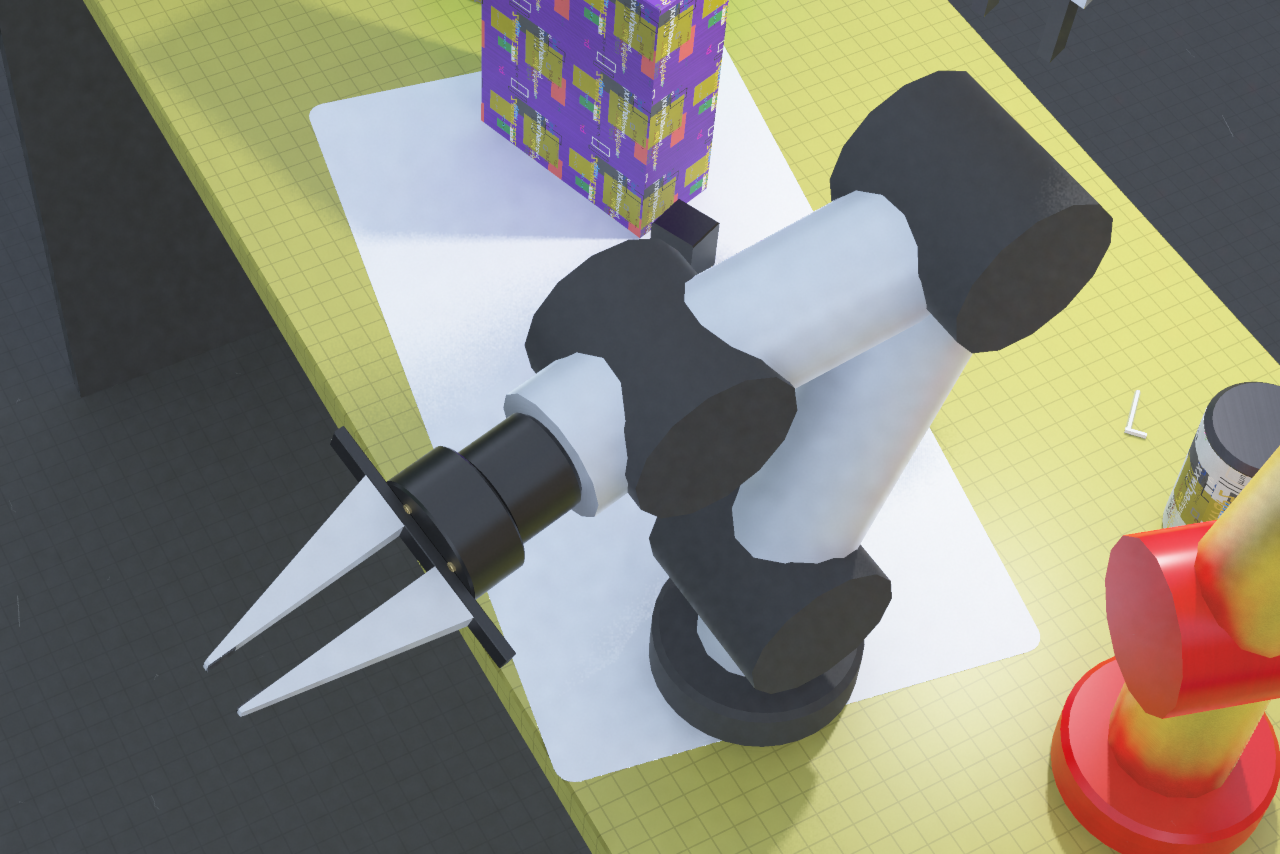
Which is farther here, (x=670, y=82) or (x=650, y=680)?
(x=670, y=82)

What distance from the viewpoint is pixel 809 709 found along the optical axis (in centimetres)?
128.9

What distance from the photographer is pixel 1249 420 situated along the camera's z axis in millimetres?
1337

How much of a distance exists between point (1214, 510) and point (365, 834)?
1043mm

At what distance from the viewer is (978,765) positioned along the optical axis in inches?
51.64

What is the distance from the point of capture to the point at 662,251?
3.695 feet

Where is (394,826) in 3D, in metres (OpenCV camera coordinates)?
(-0.231, 0.376, 2.148)

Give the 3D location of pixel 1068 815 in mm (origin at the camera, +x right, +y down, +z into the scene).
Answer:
(243, 220, 1295)

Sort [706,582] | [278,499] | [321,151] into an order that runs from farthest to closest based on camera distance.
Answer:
1. [278,499]
2. [321,151]
3. [706,582]

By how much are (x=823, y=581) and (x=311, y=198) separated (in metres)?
0.522

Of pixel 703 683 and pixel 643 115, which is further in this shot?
pixel 643 115

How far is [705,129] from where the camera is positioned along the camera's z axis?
152.1cm

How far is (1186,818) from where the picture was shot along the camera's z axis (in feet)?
4.130

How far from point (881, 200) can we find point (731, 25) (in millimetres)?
621

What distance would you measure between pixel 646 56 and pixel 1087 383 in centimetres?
35.9

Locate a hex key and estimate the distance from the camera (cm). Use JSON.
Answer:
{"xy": [1132, 417], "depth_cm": 147.0}

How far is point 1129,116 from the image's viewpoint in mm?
2788

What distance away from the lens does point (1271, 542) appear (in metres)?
1.052
